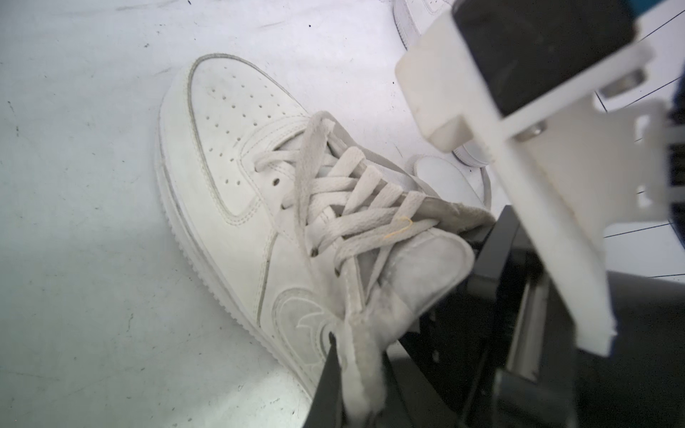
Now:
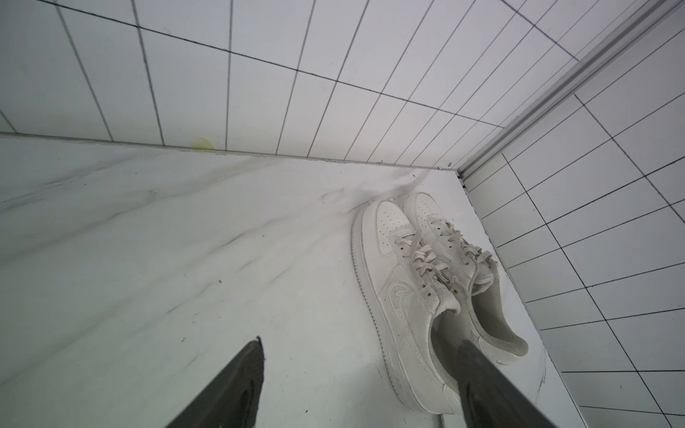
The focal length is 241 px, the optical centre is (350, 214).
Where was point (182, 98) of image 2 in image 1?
out of view
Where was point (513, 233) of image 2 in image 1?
hidden
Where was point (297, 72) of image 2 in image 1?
out of view
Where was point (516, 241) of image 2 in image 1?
hidden
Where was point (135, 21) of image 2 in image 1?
out of view
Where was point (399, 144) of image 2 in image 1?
out of view
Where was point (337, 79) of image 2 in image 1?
out of view
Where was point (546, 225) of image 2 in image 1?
hidden
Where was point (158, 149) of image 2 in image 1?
out of view
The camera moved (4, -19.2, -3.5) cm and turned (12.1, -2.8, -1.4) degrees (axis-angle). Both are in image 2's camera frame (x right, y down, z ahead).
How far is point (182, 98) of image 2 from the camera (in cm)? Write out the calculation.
In image 1: out of view, so can't triangulate
Depth by eye ~ 30.2 cm
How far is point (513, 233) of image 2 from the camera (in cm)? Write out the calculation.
In image 1: hidden, so can't triangulate
Depth by eye ~ 58.1 cm
